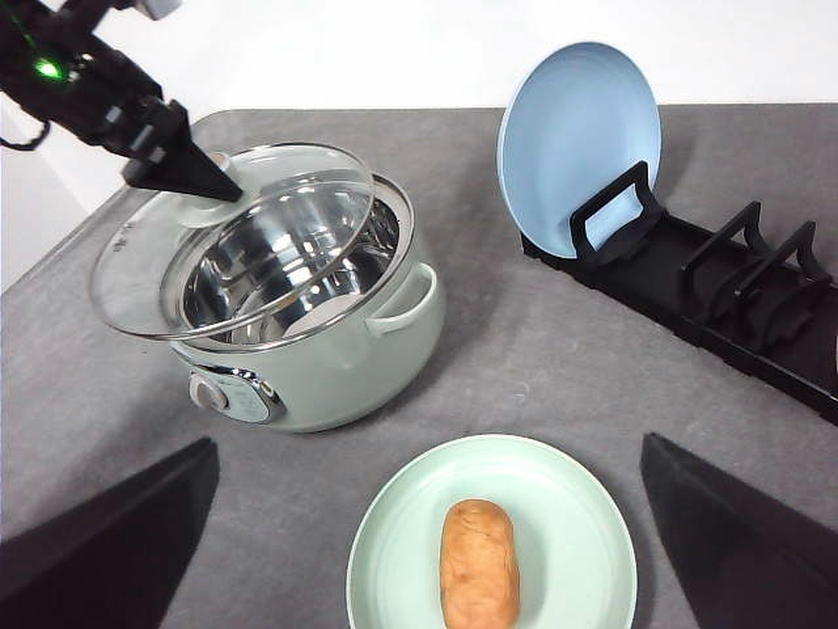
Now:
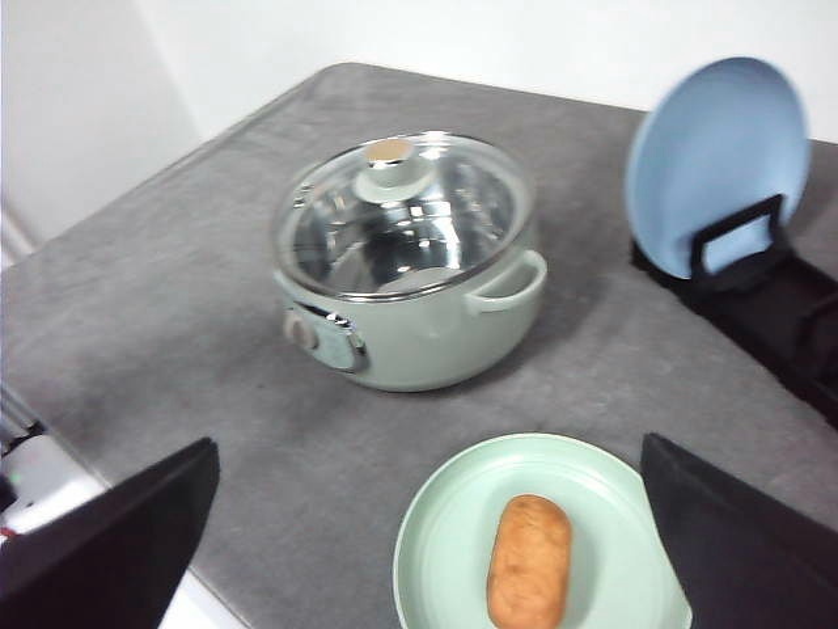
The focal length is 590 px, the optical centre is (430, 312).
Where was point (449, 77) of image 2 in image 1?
[322, 109]
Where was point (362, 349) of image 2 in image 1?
[274, 397]
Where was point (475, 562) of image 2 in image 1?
[429, 581]
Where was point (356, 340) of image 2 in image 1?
[266, 389]
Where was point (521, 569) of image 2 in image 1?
[469, 576]
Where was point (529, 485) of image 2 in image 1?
[466, 490]
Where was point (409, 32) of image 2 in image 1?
[272, 72]
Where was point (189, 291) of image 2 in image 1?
[91, 377]
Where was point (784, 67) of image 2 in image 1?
[620, 45]
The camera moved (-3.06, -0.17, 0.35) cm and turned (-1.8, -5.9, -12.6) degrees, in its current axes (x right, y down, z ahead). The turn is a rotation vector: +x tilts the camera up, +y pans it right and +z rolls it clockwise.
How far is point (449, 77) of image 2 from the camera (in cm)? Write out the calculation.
In image 1: (322, 109)
Lens distortion: small
Corrected for the turn = (322, 109) rotated by (1.8, 5.9, 12.6) degrees = (431, 78)
Parallax in x = 431 - 449 = -18 px
Pixels from centre = 431 - 430 = 1 px
Depth = (focal length * move right - pixels from centre * move ahead) / parallax = (590 * (-3.06) - 1 * 0.35) / (-18) = (-1805.4 - 0.35) / (-18) = -1805.75 / (-18) = 100.3 cm
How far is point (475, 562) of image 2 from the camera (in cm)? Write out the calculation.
In image 1: (429, 581)
Lens distortion: small
Corrected for the turn = (429, 581) rotated by (1.8, 5.9, 12.6) degrees = (433, 559)
Parallax in x = 433 - 475 = -42 px
Pixels from centre = 433 - 430 = 3 px
Depth = (focal length * move right - pixels from centre * move ahead) / parallax = (590 * (-3.06) - 3 * 0.35) / (-42) = (-1805.4 - 1.05) / (-42) = -1806.45 / (-42) = 43.0 cm
